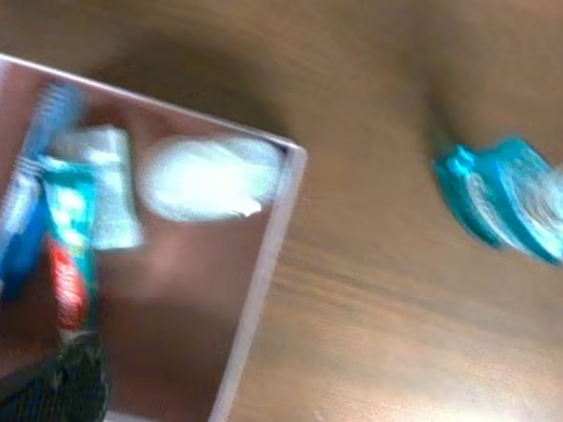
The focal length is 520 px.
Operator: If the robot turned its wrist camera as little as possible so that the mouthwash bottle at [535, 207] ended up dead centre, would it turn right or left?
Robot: right
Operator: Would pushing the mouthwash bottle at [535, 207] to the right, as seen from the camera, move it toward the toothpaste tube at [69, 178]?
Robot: no
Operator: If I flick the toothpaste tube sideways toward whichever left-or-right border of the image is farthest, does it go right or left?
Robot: right
